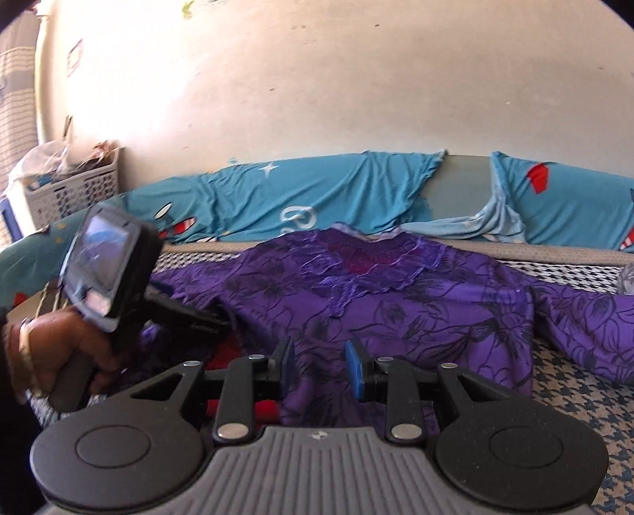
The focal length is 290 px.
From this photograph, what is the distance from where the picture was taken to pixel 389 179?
509 mm

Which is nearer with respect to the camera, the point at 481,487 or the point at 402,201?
the point at 481,487

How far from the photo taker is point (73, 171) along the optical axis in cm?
61.6

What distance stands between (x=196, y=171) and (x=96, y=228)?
0.62 metres

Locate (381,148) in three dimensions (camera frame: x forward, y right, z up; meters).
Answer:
(0.573, 0.133, 0.265)

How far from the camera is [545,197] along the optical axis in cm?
41.1

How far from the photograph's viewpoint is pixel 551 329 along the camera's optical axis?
24.1 centimetres

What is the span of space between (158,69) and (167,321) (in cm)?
84.5

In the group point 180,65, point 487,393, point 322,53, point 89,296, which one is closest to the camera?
point 487,393

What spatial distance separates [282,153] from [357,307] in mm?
447

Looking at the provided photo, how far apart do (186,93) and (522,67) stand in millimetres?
831

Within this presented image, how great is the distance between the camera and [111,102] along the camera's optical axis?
72.6 centimetres

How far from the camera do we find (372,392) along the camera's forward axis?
0.304 ft

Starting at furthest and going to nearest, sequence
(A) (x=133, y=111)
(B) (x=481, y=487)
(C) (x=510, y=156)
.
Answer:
(A) (x=133, y=111)
(C) (x=510, y=156)
(B) (x=481, y=487)

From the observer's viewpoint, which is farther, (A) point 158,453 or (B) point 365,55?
(B) point 365,55

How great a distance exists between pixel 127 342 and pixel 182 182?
57.9 cm

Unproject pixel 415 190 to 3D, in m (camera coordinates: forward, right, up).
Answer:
(0.488, 0.171, 0.149)

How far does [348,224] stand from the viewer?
0.55m

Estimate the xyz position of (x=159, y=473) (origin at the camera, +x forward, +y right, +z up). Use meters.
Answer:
(0.040, -0.029, -0.037)

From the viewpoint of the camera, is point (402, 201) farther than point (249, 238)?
No

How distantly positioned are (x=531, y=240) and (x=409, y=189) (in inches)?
9.84

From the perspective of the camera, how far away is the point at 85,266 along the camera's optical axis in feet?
0.60

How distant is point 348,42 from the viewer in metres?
0.49
